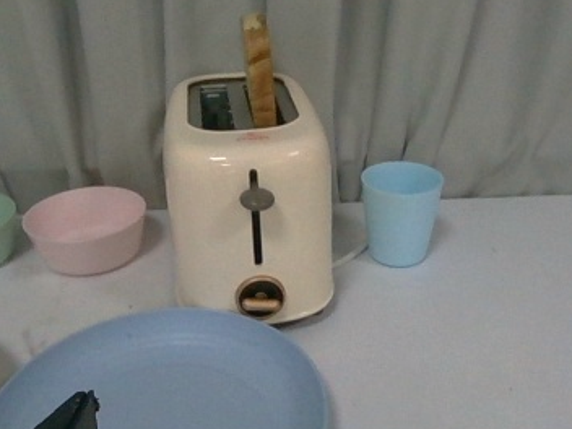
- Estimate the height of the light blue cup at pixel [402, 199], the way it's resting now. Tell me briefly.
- It's 3.2 inches tall.
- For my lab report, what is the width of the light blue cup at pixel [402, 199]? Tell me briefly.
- Close to 2.6 inches.
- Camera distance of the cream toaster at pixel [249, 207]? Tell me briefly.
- It's about 18.1 inches away.
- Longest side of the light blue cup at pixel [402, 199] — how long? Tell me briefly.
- That's around 4.2 inches.
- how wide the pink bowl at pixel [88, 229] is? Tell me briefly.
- About 4.6 inches across.
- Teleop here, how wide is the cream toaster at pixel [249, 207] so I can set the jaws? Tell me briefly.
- 5.0 inches or so.
